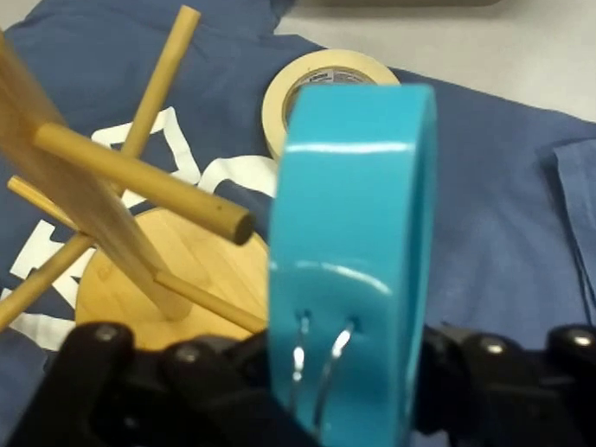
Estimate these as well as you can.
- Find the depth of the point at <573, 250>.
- 495 millimeters
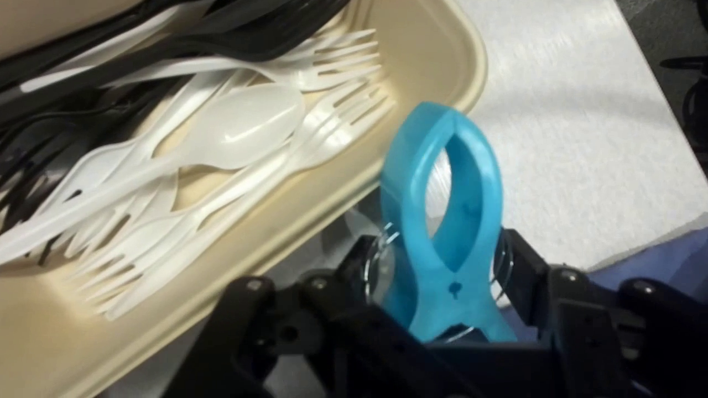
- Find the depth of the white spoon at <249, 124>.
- 166 millimeters
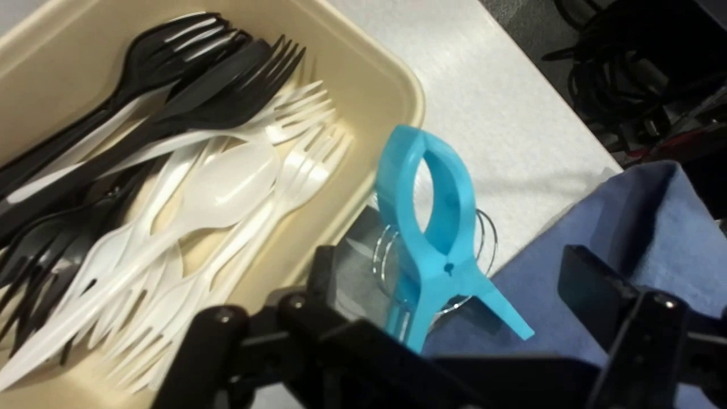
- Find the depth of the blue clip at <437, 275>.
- 167 millimeters
